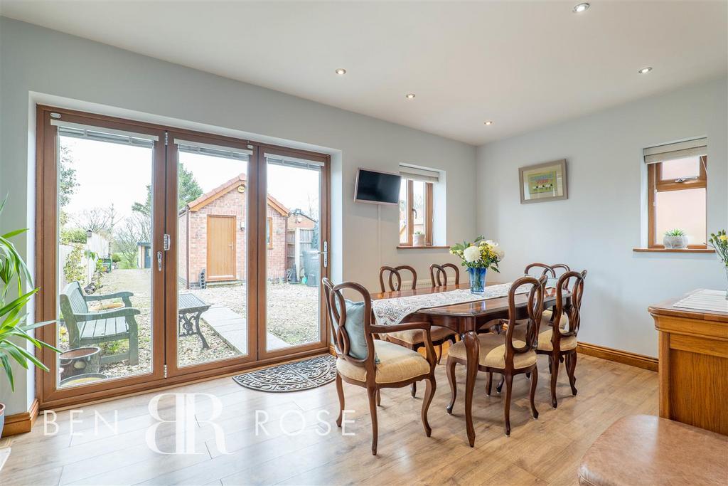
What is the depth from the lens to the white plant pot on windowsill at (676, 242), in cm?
319.1
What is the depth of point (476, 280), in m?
3.002
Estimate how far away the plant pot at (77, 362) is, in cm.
258.0
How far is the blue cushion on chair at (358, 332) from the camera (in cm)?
200.6
